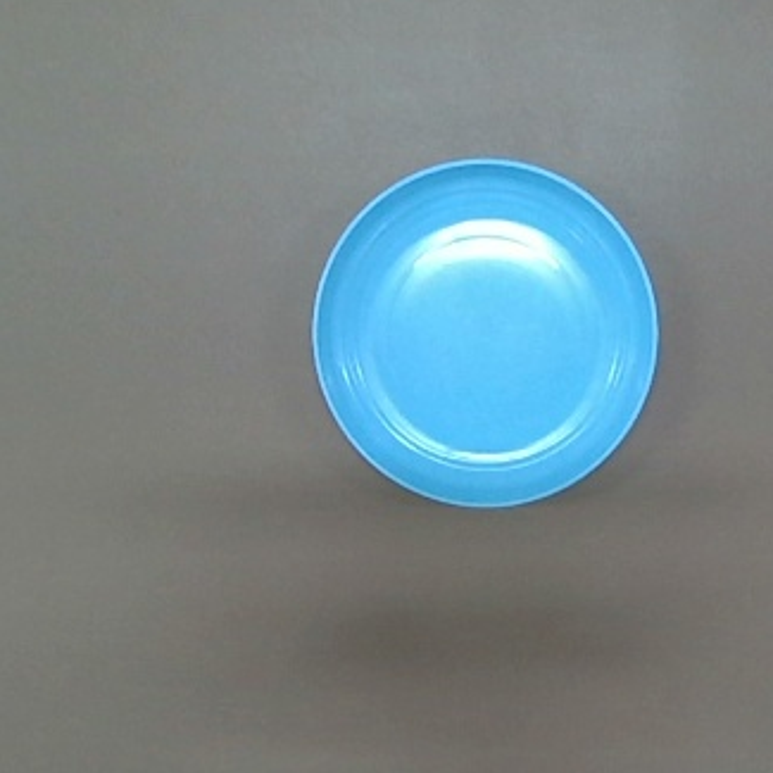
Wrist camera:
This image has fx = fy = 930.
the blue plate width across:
20 centimeters
